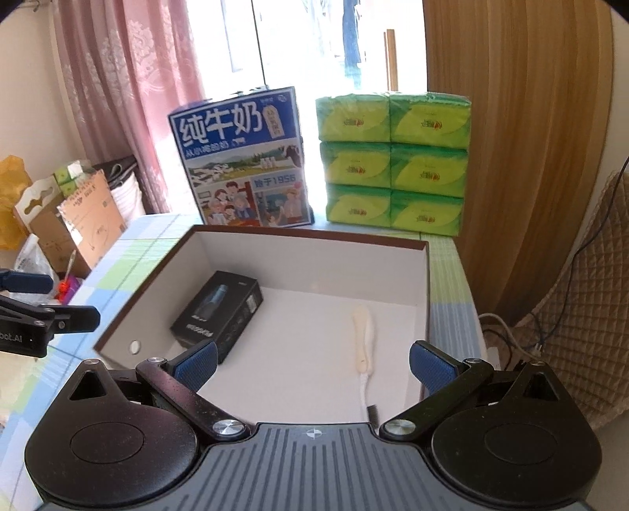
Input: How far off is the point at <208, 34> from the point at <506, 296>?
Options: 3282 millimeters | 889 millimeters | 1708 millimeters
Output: 1708 millimeters
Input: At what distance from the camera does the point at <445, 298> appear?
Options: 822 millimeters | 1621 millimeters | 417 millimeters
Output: 417 millimeters
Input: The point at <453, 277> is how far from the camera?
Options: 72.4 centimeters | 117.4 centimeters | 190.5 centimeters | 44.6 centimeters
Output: 44.6 centimeters
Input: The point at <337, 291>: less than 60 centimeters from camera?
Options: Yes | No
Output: Yes
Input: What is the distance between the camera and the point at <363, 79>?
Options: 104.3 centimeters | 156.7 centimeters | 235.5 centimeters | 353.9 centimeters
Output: 156.7 centimeters
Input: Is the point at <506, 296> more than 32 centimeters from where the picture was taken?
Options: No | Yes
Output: Yes
